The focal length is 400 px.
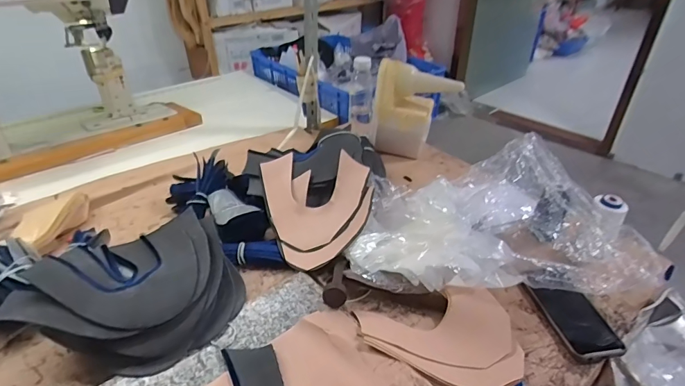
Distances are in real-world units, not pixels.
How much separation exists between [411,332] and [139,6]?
2.187 m

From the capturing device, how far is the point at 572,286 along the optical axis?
543mm

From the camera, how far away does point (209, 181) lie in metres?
0.738

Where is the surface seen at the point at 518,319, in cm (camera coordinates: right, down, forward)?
(25.2, 18.0, 57.3)

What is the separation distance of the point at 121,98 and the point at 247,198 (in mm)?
531

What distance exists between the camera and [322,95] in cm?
116.0

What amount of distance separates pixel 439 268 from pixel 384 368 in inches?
6.46

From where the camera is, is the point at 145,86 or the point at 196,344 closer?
the point at 196,344

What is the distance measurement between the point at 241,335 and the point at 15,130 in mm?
904

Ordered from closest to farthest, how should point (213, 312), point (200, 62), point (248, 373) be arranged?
point (248, 373) → point (213, 312) → point (200, 62)

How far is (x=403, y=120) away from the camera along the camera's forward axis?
904 millimetres

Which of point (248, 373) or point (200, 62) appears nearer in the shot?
point (248, 373)

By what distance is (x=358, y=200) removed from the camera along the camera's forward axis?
0.696 metres

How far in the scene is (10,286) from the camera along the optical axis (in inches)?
21.11

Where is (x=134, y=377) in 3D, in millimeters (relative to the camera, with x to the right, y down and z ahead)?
(-246, 218, 474)

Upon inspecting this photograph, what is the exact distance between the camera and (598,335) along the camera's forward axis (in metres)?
0.597

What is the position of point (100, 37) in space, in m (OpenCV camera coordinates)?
(-0.565, -0.361, 0.935)

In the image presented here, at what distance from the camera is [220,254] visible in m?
0.586

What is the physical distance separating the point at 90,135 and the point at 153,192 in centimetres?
28.1

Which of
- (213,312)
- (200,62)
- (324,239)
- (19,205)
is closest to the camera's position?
(213,312)

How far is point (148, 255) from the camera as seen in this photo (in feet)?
1.919

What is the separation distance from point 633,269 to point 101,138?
41.99 inches

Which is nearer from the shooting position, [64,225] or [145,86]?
[64,225]
